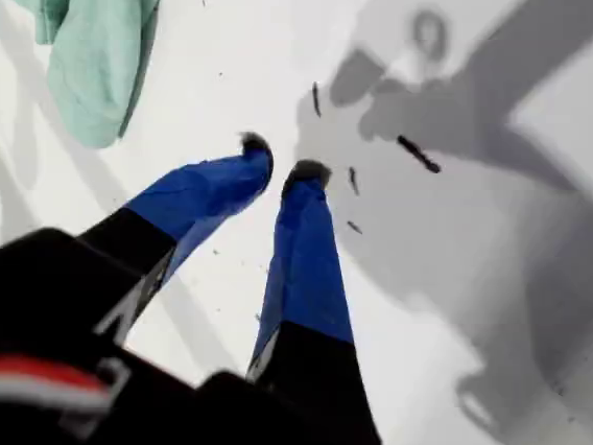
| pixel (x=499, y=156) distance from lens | 6.0 inches |
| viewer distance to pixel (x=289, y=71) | 7.6 inches |
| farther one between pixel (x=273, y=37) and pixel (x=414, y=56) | pixel (x=273, y=37) |
